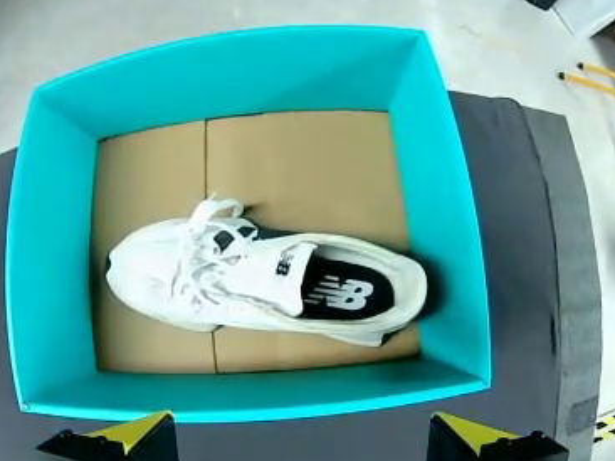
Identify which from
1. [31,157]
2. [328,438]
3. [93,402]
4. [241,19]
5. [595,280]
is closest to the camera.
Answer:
[93,402]

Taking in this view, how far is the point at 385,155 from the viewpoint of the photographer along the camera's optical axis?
1.258 feet

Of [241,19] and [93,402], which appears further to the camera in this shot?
[241,19]

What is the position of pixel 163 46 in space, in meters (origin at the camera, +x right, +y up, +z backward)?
(-0.121, 0.164, -0.259)

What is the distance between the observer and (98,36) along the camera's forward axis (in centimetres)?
135.2

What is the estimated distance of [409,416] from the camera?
1.076ft

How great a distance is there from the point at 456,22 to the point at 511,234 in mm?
1559

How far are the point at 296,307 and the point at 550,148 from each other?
43.1 cm

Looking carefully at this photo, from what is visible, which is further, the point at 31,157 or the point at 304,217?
the point at 304,217

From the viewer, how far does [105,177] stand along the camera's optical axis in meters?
0.370

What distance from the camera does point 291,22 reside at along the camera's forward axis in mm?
1362

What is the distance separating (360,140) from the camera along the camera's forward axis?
1.267 ft

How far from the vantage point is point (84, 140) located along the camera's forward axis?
34.8 cm

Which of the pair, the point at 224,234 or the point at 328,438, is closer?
the point at 224,234

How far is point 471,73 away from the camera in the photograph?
53.00 inches

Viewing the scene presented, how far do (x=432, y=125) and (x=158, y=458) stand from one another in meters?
0.292

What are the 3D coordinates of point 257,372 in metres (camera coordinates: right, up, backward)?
(-0.049, -0.139, -0.325)

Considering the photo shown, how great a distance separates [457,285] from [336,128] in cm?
22.2

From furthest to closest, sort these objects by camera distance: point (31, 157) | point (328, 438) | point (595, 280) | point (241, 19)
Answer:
point (241, 19) > point (595, 280) > point (328, 438) > point (31, 157)

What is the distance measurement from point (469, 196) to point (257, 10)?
1.540m

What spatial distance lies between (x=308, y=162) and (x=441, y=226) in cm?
16.2

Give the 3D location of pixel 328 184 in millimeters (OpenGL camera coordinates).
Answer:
(22, 49, -374)

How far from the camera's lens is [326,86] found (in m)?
0.345
